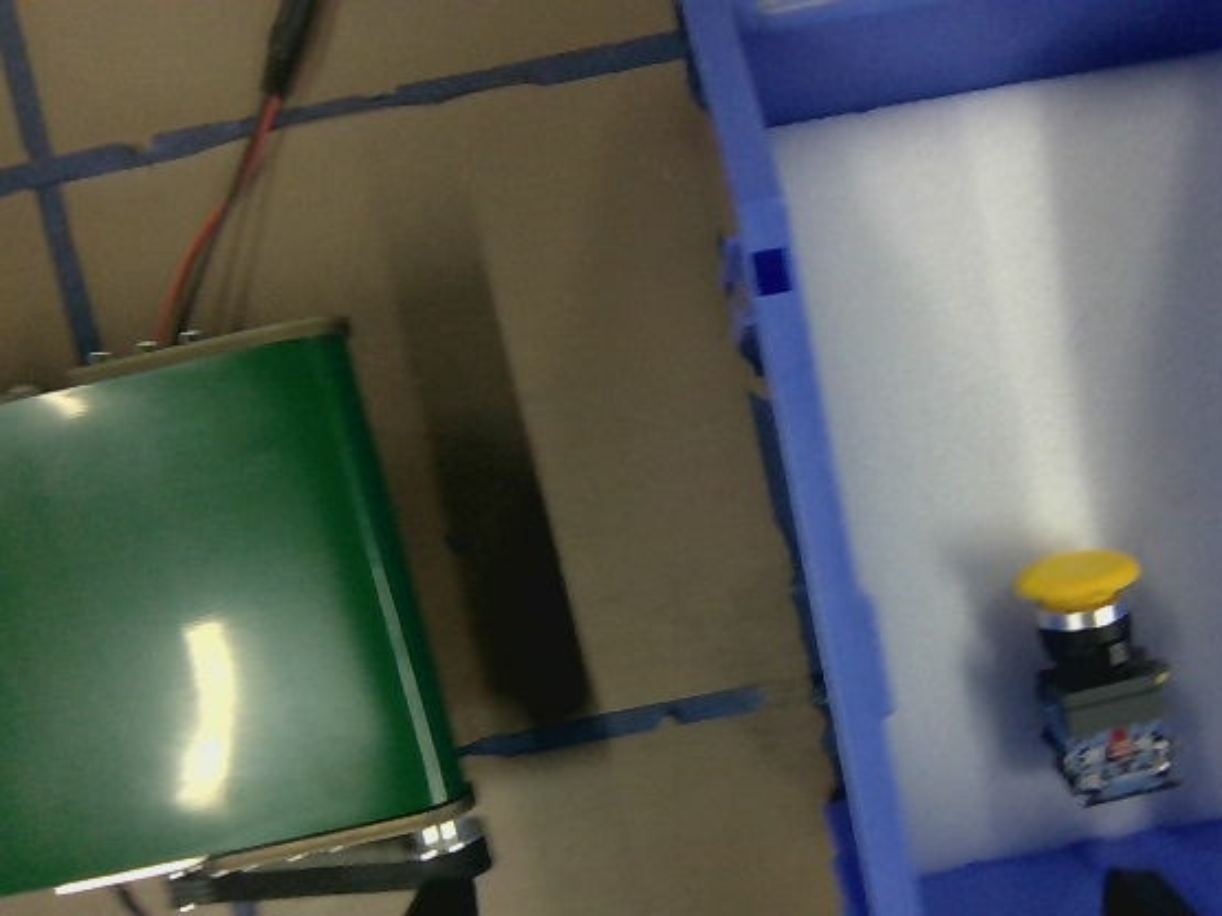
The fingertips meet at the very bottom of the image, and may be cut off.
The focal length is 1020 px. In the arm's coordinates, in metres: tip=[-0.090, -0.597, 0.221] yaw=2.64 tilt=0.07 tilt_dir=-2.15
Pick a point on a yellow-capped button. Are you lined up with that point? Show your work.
Yellow-capped button: at (1073, 582)
Where the gripper would land: (739, 653)
Error right in the image: about 0.106 m
Error up in the image: about 0.031 m
Image right, in the arm's axes = (cos(yaw), sin(yaw)) = (cos(2.64), sin(2.64)) = (-0.877, 0.481)
Image up, in the arm's axes = (-sin(yaw), cos(yaw)) = (-0.481, -0.877)
Move = error right * image right + error up * image up = 0.106 * (-0.877, 0.481) + 0.031 * (-0.481, -0.877) = (-0.108, 0.024) m
Target = tip + move = (-0.090, -0.597) + (-0.108, 0.024) = (-0.198, -0.573) m
Length of the move = sqrt((-0.108)^2 + 0.024^2) = 0.111 m
Lined up (within 0.02 m)? 0.111 >= 0.02, so no
